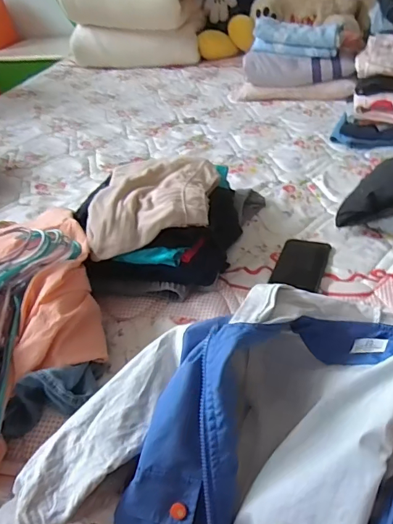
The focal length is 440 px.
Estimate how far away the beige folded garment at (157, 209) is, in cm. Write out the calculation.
Opposite edges: (84, 223), (219, 177)
True span ≈ 22.4 cm
Span in the image = √((219 − 84)² + (223 − 177)²) = 143 px
Distance from the camera = focal length × true span / span in the image = 440 × 22.4 / 143 = 68.9 cm
